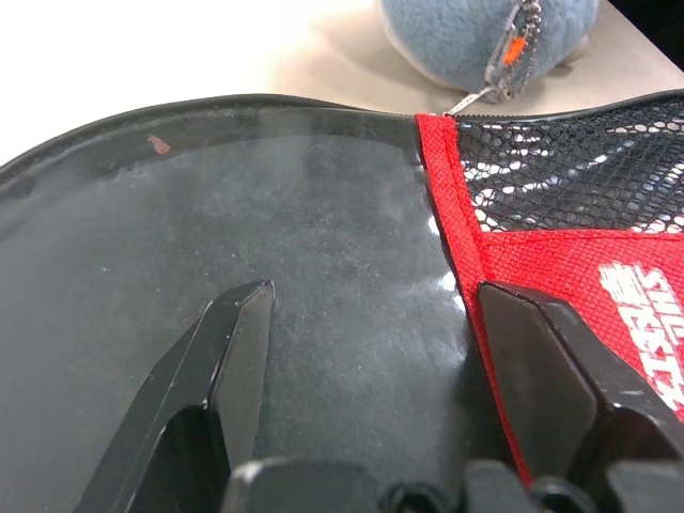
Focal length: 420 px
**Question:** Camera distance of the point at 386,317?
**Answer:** 10.9 cm

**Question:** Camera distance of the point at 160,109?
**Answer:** 13.9 cm

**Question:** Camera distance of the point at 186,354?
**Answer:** 7.0 cm

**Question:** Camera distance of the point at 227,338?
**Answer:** 7.3 cm

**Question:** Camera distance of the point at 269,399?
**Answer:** 9.9 cm

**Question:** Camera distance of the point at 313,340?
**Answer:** 10.6 cm

